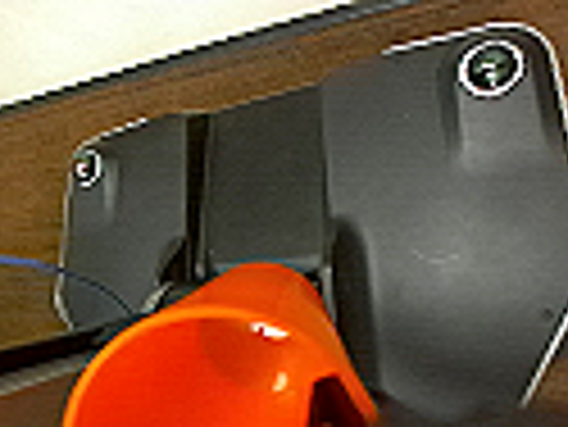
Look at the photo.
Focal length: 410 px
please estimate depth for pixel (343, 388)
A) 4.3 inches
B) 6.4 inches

A

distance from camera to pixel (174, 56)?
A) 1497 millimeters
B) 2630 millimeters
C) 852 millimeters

C

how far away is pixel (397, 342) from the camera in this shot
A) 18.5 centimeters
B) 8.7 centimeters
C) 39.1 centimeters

C

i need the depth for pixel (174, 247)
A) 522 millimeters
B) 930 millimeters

A

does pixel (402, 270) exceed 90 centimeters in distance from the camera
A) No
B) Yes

A

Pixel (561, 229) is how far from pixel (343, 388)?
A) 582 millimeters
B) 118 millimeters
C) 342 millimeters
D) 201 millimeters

C

